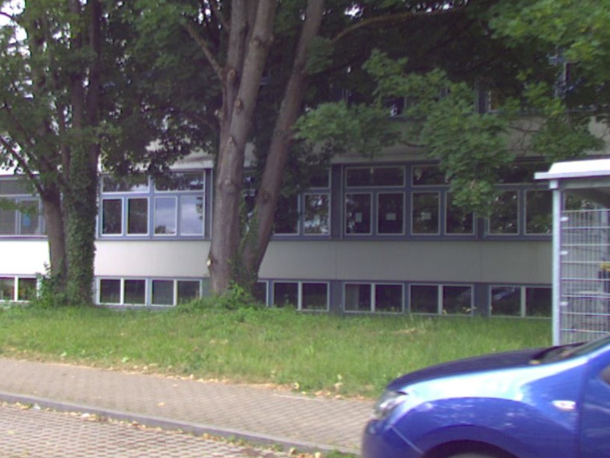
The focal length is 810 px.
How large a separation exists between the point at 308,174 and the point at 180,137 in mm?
7270

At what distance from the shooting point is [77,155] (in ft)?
62.5

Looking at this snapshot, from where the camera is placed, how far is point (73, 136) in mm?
19126

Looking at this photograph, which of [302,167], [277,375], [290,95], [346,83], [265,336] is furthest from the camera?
[346,83]

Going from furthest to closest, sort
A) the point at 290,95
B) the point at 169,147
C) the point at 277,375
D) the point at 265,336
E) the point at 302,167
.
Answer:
1. the point at 169,147
2. the point at 302,167
3. the point at 290,95
4. the point at 265,336
5. the point at 277,375

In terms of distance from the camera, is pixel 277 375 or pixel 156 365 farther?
pixel 156 365

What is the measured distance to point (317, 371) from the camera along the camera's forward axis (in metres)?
9.09

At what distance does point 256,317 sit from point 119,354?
4.65 meters

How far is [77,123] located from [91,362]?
9.78m

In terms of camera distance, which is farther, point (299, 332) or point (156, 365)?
point (299, 332)

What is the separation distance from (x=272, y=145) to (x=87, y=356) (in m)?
8.82

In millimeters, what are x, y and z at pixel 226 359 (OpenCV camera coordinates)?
(-1070, 1701, 10788)

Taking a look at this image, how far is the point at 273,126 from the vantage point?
756 inches

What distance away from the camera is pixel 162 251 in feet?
95.5

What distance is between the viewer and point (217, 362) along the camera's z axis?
1038 cm

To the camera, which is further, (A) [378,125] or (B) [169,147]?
(B) [169,147]

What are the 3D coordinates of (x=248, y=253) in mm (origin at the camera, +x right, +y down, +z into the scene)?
(-1250, 500, 17248)

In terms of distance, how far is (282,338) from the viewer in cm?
1299

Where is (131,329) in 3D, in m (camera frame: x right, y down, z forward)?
(-3.08, 1.73, 13.99)

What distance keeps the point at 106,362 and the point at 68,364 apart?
503mm

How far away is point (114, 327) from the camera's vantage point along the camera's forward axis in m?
14.3

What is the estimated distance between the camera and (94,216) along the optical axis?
64.0 ft

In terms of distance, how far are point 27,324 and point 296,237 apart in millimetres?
14098
